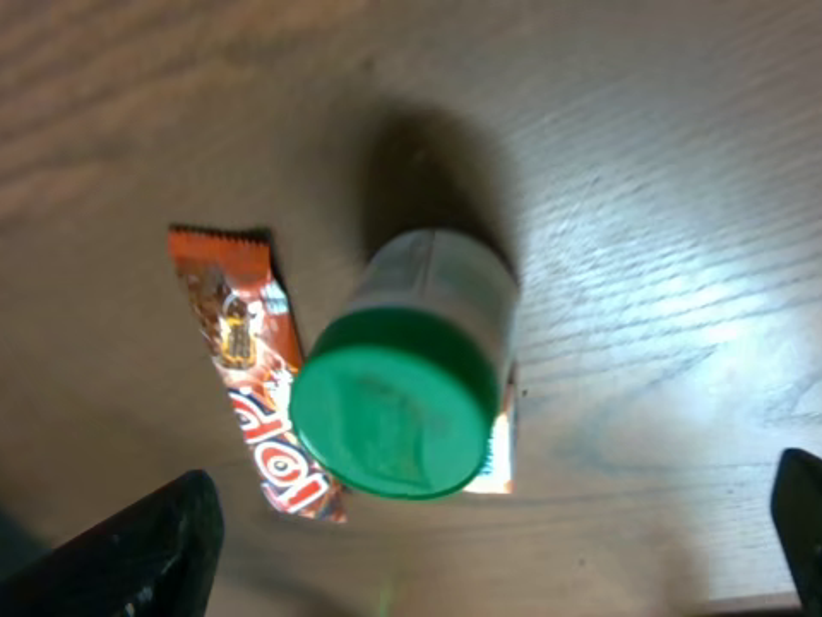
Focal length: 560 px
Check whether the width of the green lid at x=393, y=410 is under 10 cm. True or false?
true
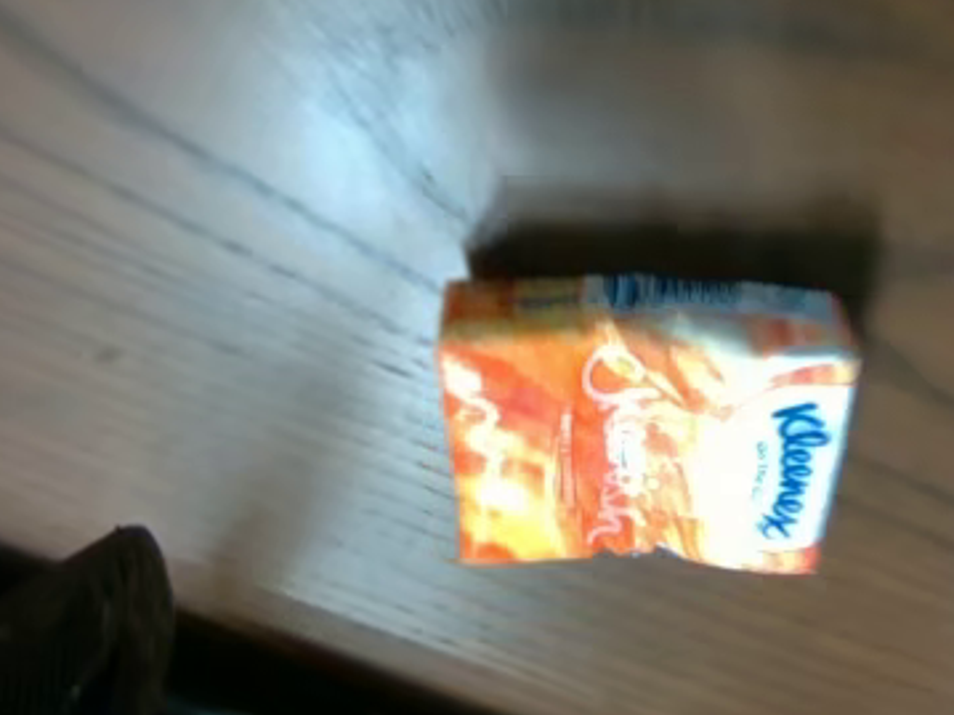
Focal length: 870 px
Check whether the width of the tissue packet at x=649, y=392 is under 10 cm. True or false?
true
